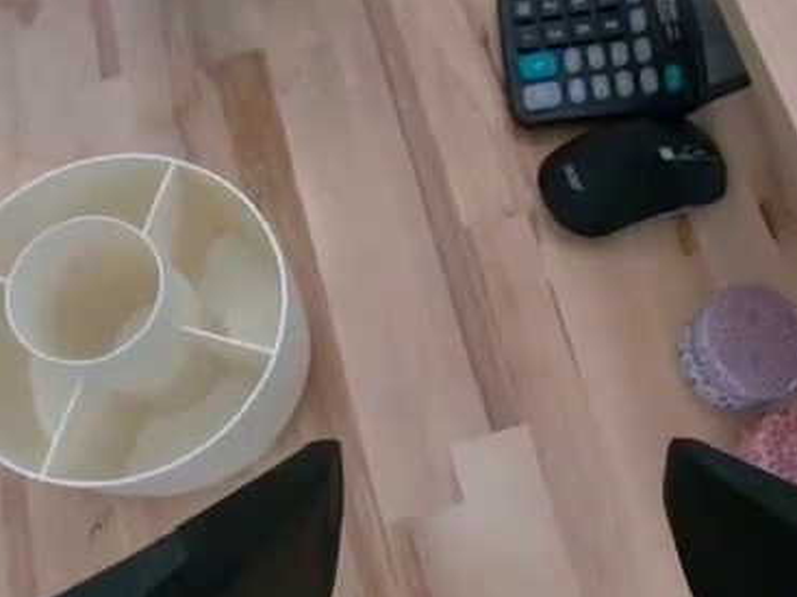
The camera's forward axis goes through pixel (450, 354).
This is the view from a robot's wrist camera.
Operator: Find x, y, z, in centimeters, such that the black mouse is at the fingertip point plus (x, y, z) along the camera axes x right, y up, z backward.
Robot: (9.3, 11.7, -28.9)
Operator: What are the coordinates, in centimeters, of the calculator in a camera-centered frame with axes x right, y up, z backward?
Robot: (10.2, 19.4, -43.4)
